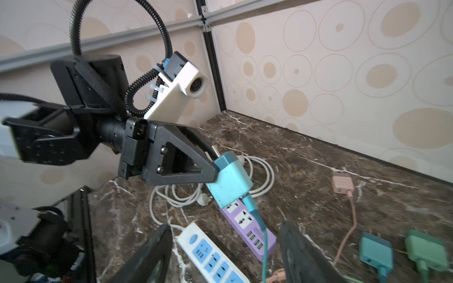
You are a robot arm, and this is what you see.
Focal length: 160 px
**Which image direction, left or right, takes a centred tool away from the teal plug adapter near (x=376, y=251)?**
left

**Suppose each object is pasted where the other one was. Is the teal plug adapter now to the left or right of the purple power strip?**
left

